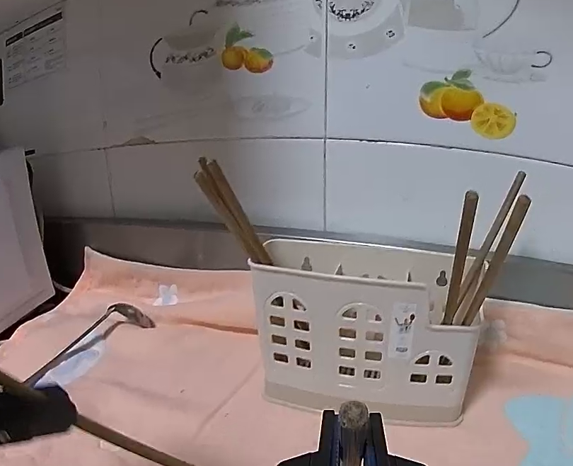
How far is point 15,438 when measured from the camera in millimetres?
141

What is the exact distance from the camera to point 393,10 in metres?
0.397

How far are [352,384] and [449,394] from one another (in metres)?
0.086

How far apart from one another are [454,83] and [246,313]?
13.56 inches

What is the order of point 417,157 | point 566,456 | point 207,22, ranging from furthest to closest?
point 207,22
point 417,157
point 566,456

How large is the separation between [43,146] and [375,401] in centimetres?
64.2

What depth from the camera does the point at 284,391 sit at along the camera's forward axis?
0.388 metres

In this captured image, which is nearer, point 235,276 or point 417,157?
point 417,157

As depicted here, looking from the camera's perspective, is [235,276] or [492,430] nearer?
[492,430]

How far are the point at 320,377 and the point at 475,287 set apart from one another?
0.157 metres

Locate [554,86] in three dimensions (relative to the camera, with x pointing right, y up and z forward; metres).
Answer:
(0.254, 0.159, 0.356)

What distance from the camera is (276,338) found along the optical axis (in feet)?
1.218

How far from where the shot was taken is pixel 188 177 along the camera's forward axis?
0.553 m

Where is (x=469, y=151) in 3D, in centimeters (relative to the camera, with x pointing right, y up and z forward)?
(18.2, 8.9, 41.4)

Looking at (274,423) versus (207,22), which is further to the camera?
(207,22)

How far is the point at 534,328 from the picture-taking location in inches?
15.74

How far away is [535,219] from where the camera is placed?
1.324ft

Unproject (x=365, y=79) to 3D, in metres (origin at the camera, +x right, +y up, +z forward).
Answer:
(0.077, 0.163, 0.432)

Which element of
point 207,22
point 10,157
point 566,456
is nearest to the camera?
point 566,456

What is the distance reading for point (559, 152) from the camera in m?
0.374

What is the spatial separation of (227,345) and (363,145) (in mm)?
269

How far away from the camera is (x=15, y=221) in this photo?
1.794 feet

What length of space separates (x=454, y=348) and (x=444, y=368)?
0.87 inches
